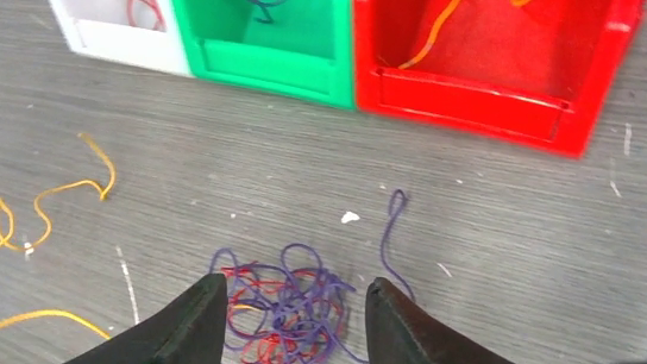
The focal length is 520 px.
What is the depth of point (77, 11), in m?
0.378
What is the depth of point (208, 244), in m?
0.356
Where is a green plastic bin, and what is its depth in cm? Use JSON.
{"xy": [286, 57], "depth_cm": 30.0}
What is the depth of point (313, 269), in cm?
32.0
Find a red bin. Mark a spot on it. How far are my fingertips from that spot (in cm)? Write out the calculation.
Where the fingertips would meet: at (292, 287), depth ≈ 14.9 cm
Red bin: at (528, 99), depth ≈ 24.0 cm
Ahead = object depth - fingertip depth = 24.0 - 14.9 = 9.1 cm
Right of the fingertips ≈ 10.9 cm
Down from the fingertips ≈ -7.7 cm
Straight-line distance = √(ahead² + right² + down²) = √(9.1² + 10.9² + (-7.7)²) = 16.2 cm
